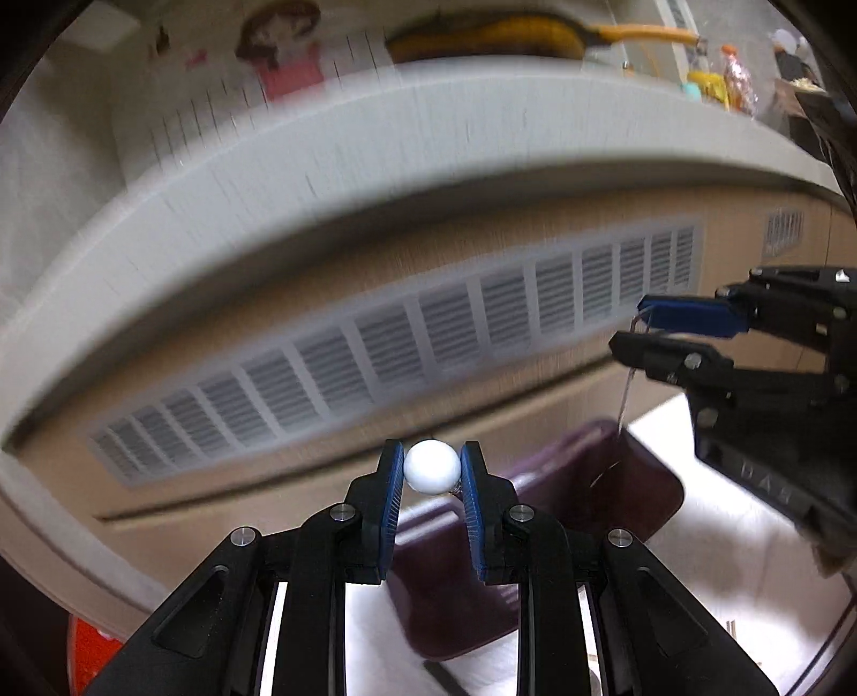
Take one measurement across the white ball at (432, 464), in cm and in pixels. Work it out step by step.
Physical size ≈ 2.1 cm
Edges: (432, 439), (432, 496)
Size in the image = 496 - 439 = 57 px
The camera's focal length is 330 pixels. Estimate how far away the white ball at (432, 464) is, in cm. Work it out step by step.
Distance = focal length * physical size / size in the image = 330 * 2.1 / 57 = 12.2 cm
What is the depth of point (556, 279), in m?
0.199
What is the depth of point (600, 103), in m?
0.120
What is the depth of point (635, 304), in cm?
22.8
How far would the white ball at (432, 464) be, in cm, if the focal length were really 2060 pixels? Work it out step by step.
Distance = focal length * physical size / size in the image = 2060 * 2.1 / 57 = 75.9 cm
